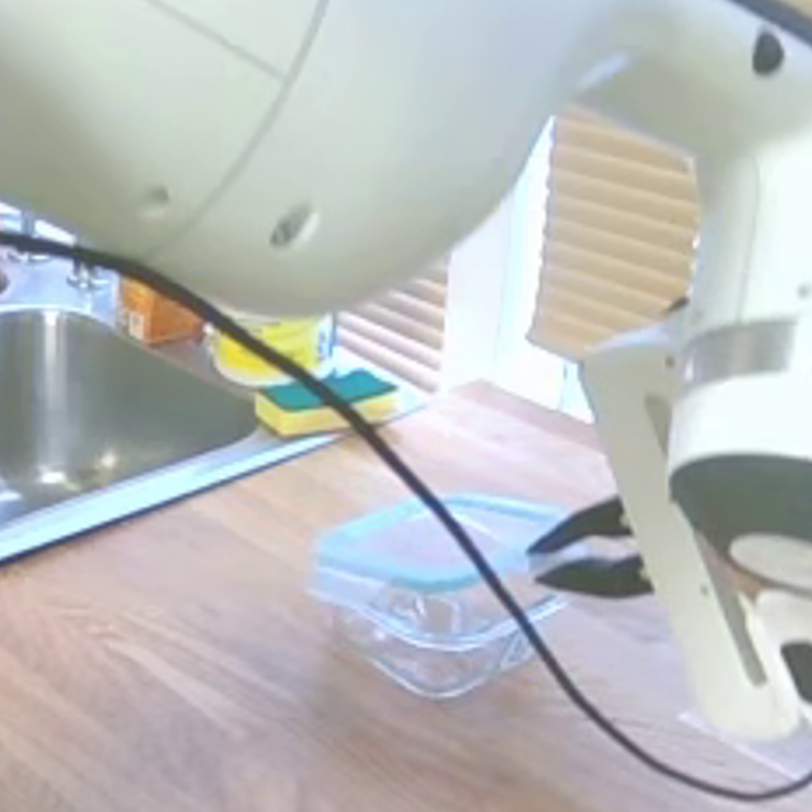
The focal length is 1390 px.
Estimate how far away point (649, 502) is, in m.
0.637
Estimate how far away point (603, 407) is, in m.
0.643
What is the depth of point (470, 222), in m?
0.329
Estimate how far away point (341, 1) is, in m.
0.284
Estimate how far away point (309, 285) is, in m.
0.323
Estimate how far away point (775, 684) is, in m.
0.605
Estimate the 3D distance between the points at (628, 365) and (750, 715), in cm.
16.7
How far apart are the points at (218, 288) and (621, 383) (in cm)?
35.3
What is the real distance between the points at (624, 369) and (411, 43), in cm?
35.7
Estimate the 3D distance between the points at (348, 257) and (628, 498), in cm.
37.4
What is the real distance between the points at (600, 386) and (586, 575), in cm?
11.1
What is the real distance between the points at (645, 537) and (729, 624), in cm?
5.6
